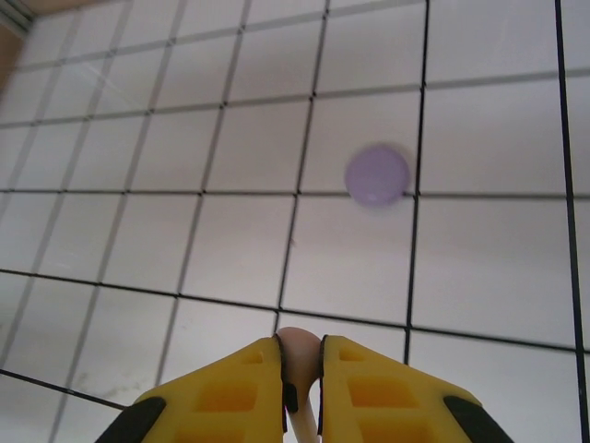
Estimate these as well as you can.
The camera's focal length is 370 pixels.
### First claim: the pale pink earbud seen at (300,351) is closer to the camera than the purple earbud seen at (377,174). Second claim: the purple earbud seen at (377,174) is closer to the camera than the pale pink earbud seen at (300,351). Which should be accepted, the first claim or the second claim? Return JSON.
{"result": "the first claim"}

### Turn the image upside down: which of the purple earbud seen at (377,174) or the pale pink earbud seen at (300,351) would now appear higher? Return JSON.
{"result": "the pale pink earbud"}

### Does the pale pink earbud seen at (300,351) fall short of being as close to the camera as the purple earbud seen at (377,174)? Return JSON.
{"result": "no"}

